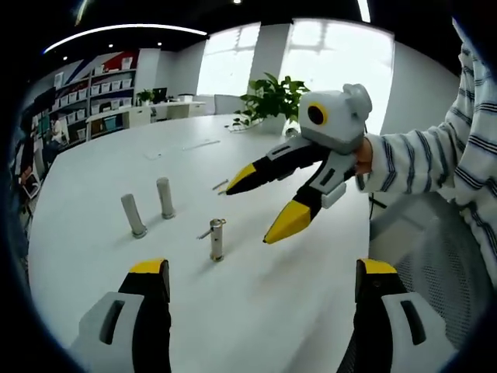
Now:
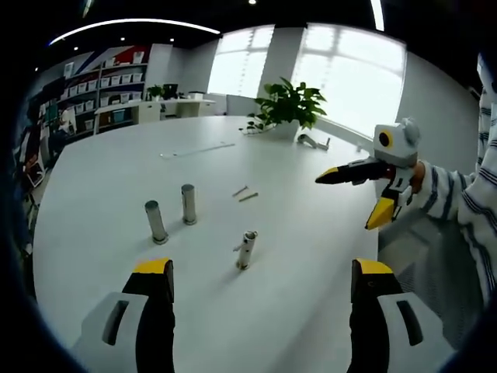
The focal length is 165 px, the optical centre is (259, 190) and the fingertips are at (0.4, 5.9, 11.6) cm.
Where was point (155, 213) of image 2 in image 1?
[132, 208]
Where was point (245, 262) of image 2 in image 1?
[217, 253]
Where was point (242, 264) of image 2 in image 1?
[216, 256]
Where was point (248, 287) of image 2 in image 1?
[224, 278]
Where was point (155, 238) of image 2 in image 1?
[134, 232]
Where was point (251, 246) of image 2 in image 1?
[220, 234]
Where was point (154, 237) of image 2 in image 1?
[133, 231]
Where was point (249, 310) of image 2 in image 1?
[224, 302]
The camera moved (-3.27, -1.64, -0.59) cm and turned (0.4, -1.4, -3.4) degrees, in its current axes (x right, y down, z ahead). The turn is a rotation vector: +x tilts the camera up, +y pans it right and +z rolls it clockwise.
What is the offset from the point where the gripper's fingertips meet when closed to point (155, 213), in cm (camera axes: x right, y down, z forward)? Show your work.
Same point in image 1: (132, 208)
Lens distortion: too large to triangulate
Depth by eye ≈ 17.7 cm
Right of the camera ≈ -13.2 cm
Down from the camera ≈ 3.0 cm
Offset = (right, down, depth) − fingertips = (-13.2, 3.0, 17.7) − (0.4, 5.9, 11.6) = (-13.6, -2.9, 6.1) cm
Between the fingers? no
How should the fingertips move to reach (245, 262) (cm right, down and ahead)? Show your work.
Same point in image 1: (217, 253)
Lens distortion: small
Corrected for the turn = (217, 253) rotated by (-0.4, 1.4, 3.4) degrees = (217, 251)
Shift in x = 217 − 245 = -28 px
Pixels from centre = 217 − 259 = -42 px
Depth = (focal length × move right − pixels from centre × move ahead) / shift = (165 × (-3.27) − (-42) × (-0.59)) / (-28) = (-539.55 − 24.78) / (-28) = -564.33 / (-28) = 20.2 cm
Right of the camera ≈ -1.9 cm
Down from the camera ≈ 9.4 cm
Offset = (right, down, depth) − fingertips = (-1.9, 9.4, 20.2) − (0.4, 5.9, 11.6) = (-2.3, 3.5, 8.6) cm
Between the fingers? no
